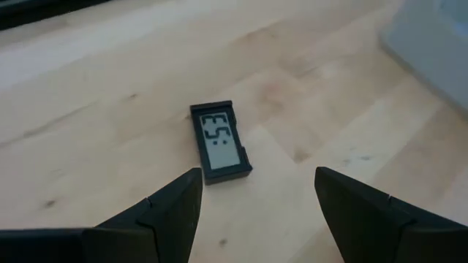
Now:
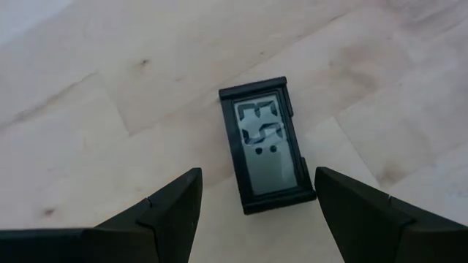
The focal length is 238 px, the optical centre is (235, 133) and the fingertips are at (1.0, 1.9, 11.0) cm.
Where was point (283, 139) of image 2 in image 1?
[230, 136]
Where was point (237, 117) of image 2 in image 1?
[201, 123]
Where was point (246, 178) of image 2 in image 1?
[207, 160]
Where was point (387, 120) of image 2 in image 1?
[293, 125]
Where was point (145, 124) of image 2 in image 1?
[134, 135]
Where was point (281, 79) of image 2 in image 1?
[229, 102]
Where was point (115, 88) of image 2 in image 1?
[111, 112]
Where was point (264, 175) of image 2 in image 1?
[218, 157]
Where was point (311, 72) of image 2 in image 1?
[246, 100]
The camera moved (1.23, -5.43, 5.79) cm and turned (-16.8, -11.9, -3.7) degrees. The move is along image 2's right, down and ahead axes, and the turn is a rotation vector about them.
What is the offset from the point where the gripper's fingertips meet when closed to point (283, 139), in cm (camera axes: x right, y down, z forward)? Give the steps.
Same point in image 1: (230, 136)
Lens distortion: small
Without the rotation = (230, 136) rotated by (16.8, 11.9, 3.7) degrees = (283, 65)
Parallax in y = 65 - 139 = -74 px
Pixels from centre = 65 - 133 = -68 px
Depth = (focal length * move down - pixels from centre * move ahead) / parallax = (238 * (-5.43) - (-68) * 5.79) / (-74) = (-1292.34 - (-393.72)) / (-74) = -898.62 / (-74) = 12.1 cm
Right of the camera = (x - centre x) * depth / focal length = (283 - 235) * 12.1 / 238 = 2.4 cm
Down from the camera = (y - centre y) * depth / focal length = (139 - 133) * 12.1 / 238 = 0.3 cm
From the fingertips = (right, down, depth) - fingertips = (2.4, 0.3, 12.1) - (1.0, 1.9, 11.0) = (1.4, -1.6, 1.1) cm
Would the fingertips close on that exact spot? no
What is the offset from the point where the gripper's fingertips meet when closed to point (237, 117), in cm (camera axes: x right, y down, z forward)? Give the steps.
Same point in image 1: (201, 123)
Lens distortion: small
Without the rotation = (201, 123) rotated by (16.8, 11.9, 3.7) degrees = (254, 50)
Parallax in y = 50 - 117 = -67 px
Pixels from centre = 50 - 133 = -83 px
Depth = (focal length * move down - pixels from centre * move ahead) / parallax = (238 * (-5.43) - (-83) * 5.79) / (-67) = (-1292.34 - (-480.57)) / (-67) = -811.77 / (-67) = 12.1 cm
Right of the camera = (x - centre x) * depth / focal length = (237 - 235) * 12.1 / 238 = 0.1 cm
Down from the camera = (y - centre y) * depth / focal length = (117 - 133) * 12.1 / 238 = -0.8 cm
From the fingertips = (right, down, depth) - fingertips = (0.1, -0.8, 12.1) - (1.0, 1.9, 11.0) = (-0.9, -2.7, 1.1) cm
Would the fingertips close on that exact spot? no
